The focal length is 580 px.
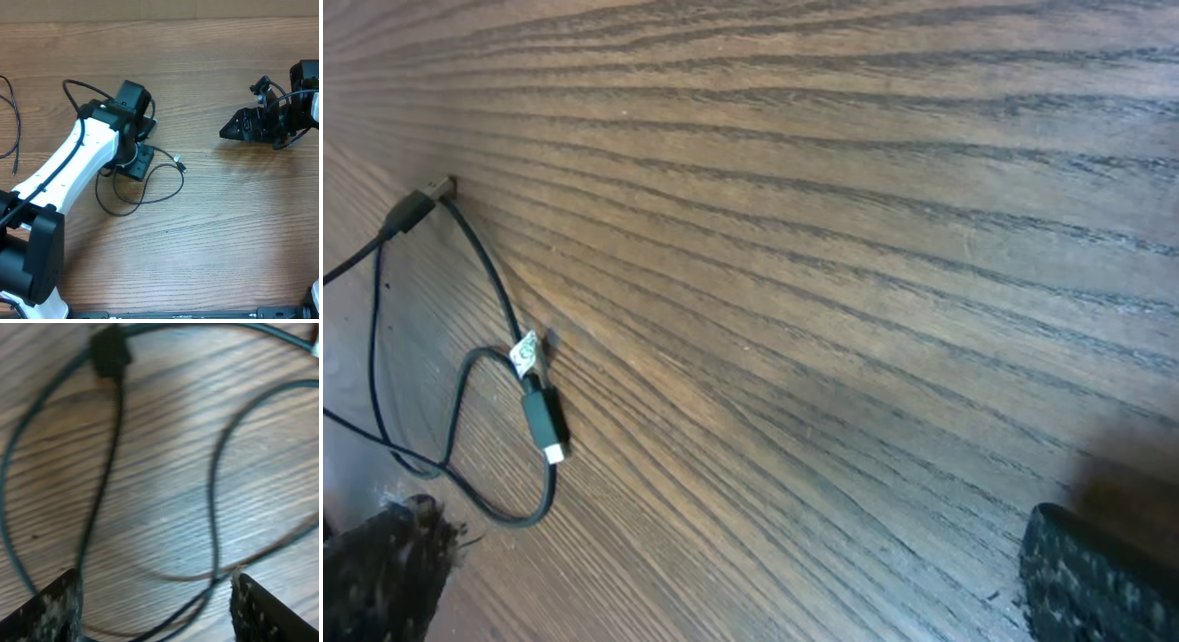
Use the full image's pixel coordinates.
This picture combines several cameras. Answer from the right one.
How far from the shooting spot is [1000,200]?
0.342 ft

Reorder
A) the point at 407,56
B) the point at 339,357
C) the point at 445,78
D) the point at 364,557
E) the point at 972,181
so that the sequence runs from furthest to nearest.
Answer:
the point at 339,357, the point at 407,56, the point at 445,78, the point at 972,181, the point at 364,557

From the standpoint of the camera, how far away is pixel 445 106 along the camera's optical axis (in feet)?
0.816

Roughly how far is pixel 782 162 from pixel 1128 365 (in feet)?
0.264

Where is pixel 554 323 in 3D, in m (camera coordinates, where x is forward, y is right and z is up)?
(0.211, -0.072, -0.001)

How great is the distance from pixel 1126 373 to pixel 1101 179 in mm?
32

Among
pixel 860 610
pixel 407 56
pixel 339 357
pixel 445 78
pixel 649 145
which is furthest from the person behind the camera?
pixel 339 357

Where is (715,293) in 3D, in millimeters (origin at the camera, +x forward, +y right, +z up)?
(155, -10, 7)

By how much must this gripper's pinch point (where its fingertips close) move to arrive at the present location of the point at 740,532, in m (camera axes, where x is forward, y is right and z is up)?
(0.066, -0.002, -0.024)

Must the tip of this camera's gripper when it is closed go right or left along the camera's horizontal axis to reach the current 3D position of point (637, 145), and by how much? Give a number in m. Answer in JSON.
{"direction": "left", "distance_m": 0.032}

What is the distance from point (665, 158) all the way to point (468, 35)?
0.427 ft

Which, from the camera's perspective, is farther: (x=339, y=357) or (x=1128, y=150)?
(x=339, y=357)

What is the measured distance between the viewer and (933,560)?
12.2 cm

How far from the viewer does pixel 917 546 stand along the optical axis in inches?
4.90

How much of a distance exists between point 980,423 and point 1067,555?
31 mm

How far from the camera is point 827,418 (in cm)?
13.6

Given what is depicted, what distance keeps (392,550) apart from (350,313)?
0.383m

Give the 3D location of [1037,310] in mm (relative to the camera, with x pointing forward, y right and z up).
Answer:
(103, 51, 2)

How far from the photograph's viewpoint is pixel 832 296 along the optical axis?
0.428 ft

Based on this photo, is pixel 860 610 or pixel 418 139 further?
pixel 418 139

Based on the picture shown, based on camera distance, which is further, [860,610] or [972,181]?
[860,610]

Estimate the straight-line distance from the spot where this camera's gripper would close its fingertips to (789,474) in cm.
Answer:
5.3

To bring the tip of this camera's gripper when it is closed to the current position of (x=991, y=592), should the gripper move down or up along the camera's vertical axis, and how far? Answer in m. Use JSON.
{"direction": "down", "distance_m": 0.020}

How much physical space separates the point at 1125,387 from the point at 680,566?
0.136 metres

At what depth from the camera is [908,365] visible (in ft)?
0.395

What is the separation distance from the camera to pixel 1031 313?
0.339ft

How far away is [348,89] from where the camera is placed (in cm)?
33.0
